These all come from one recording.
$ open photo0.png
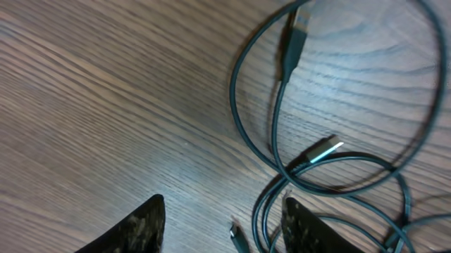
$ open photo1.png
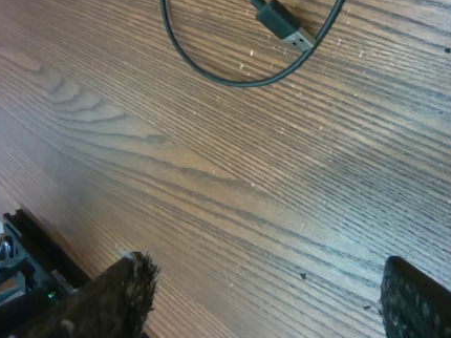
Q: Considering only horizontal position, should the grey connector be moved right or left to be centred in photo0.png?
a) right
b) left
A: b) left
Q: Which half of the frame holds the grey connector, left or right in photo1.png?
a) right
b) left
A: a) right
